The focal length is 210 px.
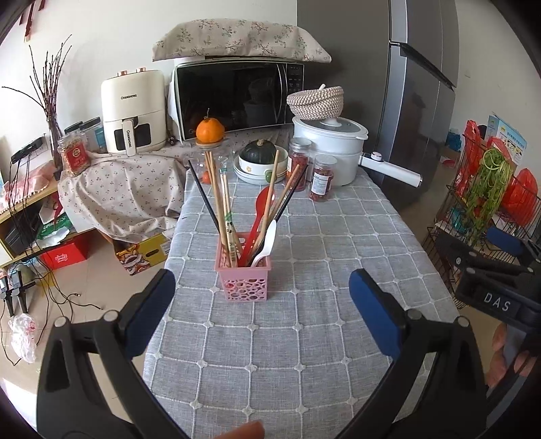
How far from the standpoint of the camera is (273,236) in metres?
0.29

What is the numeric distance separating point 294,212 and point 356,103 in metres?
0.53

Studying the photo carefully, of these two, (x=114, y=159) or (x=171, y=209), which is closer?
(x=114, y=159)

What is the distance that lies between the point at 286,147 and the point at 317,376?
785 mm

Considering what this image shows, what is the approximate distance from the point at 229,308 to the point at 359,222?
37.2 centimetres

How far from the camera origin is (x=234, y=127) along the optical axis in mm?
660

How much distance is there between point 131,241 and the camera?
65.8 cm

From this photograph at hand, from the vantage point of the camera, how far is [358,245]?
430mm

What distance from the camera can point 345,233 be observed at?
18.09 inches

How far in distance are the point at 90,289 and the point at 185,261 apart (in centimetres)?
64.7

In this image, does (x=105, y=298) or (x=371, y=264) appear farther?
(x=105, y=298)

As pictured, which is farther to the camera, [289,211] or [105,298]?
[105,298]

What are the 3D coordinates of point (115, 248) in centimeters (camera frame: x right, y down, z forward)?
(-54.9, 13.3, 63.4)

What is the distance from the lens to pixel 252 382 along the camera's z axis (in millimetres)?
219

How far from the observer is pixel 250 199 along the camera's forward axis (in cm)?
55.7

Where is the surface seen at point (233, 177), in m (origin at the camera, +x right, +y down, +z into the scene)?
(-0.087, -0.109, 0.641)

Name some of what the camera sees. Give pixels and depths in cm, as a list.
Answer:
- red spoon [259,209]: 32.4 cm
- jars [321,179]: 51.2 cm
- white spoon [267,240]: 29.0 cm
- pink basket [243,270]: 27.3 cm

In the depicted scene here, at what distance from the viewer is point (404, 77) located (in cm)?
43.7
